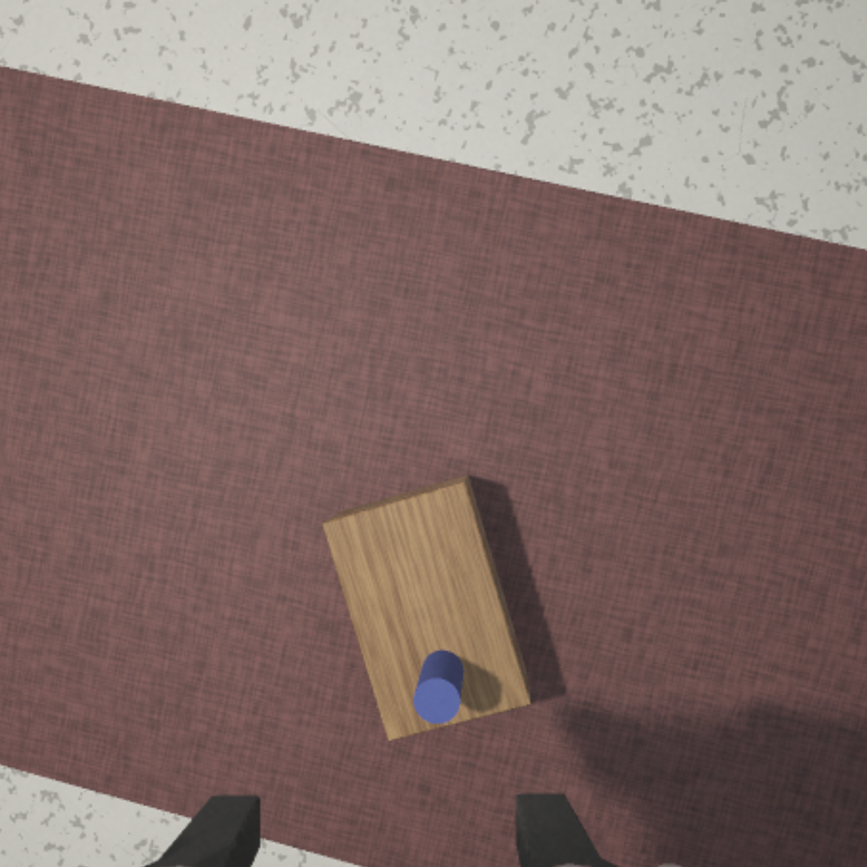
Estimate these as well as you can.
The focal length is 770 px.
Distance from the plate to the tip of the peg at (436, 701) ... 3.0 centimeters
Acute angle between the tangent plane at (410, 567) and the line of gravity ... 90°
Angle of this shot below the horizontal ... 85°
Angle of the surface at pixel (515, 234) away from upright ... 90°
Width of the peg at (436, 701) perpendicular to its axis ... 1.5 centimeters
